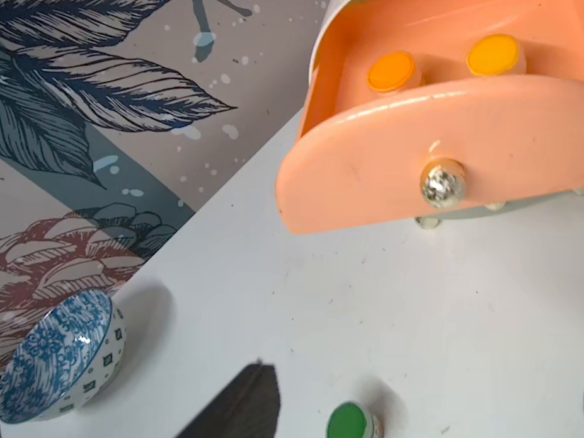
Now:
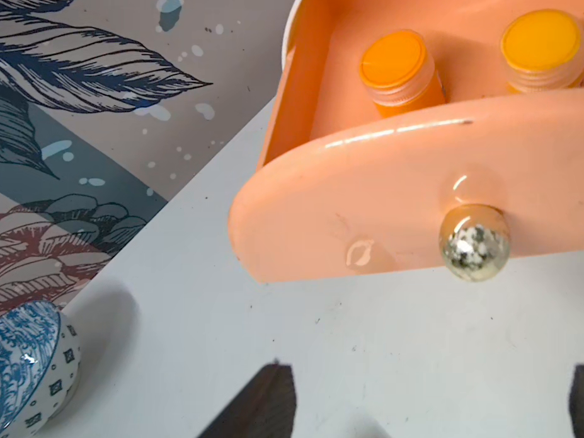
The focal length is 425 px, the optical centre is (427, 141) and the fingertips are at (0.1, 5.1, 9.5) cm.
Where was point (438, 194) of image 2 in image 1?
[419, 153]
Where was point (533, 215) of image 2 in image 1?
[482, 167]
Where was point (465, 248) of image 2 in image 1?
[435, 185]
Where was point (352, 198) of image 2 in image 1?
[362, 154]
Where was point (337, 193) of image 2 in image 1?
[354, 151]
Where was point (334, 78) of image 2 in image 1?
[348, 88]
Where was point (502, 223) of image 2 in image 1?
[461, 171]
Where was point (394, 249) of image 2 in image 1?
[390, 199]
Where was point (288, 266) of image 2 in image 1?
[317, 216]
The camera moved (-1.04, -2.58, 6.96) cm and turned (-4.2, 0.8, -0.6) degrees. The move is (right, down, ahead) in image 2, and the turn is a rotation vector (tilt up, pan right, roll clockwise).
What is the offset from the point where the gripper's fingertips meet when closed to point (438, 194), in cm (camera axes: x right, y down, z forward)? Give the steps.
Same point in image 1: (419, 153)
Lens distortion: small
With the camera's turn undone = (419, 153) rotated by (4.2, -0.8, 0.6) degrees = (413, 122)
Disparity in y = 122 - 194 = -72 px
Pixels from centre = 122 - 141 = -19 px
Depth = (focal length * move down - pixels from centre * move ahead) / disparity = (425 * (-2.58) - (-19) * 6.96) / (-72) = (-1096.5 - (-132.24)) / (-72) = -964.26 / (-72) = 13.4 cm
Right of the camera ~ 0.3 cm
Down from the camera ~ 1.5 cm
From the fingertips = (right, down, depth) - fingertips = (0.3, 1.5, 13.4) - (0.1, 5.1, 9.5) = (0.2, -3.6, 3.9) cm
Would closing now pinch that exact spot? no
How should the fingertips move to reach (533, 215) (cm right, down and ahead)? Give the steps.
Same point in image 1: (482, 167)
Lens distortion: small
With the camera's turn undone = (482, 167) rotated by (4.2, -0.8, 0.6) degrees = (476, 136)
Disparity in y = 136 - 215 = -79 px
Pixels from centre = 136 - 141 = -5 px
Depth = (focal length * move down - pixels from centre * move ahead) / disparity = (425 * (-2.58) - (-5) * 6.96) / (-79) = (-1096.5 - (-34.8)) / (-79) = -1061.7 / (-79) = 13.4 cm
Right of the camera ~ 3.4 cm
Down from the camera ~ 2.2 cm
From the fingertips = (right, down, depth) - fingertips = (3.4, 2.2, 13.4) - (0.1, 5.1, 9.5) = (3.3, -2.9, 3.9) cm
Would closing now pinch that exact spot? no
